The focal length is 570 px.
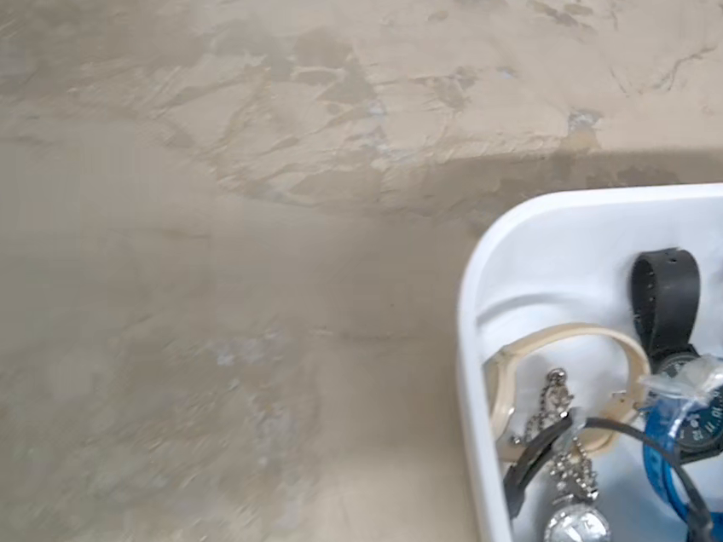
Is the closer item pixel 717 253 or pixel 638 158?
pixel 717 253

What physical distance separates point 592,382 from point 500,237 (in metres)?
0.089

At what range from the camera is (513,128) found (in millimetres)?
293

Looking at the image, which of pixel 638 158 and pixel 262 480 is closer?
pixel 262 480

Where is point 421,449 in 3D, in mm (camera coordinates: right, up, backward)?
(25, -67, -227)

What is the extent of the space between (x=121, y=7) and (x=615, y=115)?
0.253 metres

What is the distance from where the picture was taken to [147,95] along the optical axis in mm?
289

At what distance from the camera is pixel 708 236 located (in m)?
0.227

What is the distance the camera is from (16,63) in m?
0.293

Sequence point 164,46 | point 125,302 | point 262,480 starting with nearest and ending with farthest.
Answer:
point 262,480, point 125,302, point 164,46

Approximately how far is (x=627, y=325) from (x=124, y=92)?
0.815 feet

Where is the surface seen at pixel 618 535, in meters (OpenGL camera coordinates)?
(0.103, -0.100, -0.211)

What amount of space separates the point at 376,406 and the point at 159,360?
0.083 metres

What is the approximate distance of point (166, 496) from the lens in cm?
22.1

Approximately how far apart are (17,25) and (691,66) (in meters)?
0.350

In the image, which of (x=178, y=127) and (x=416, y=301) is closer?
(x=416, y=301)

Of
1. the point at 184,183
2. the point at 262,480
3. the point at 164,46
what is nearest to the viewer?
the point at 262,480

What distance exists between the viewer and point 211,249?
10.21 inches

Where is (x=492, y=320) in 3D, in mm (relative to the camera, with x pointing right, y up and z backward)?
(57, -20, -240)

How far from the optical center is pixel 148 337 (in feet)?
0.799

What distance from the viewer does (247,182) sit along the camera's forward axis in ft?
0.895

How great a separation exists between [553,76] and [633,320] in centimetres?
14.0

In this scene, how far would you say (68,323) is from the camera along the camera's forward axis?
0.804 feet
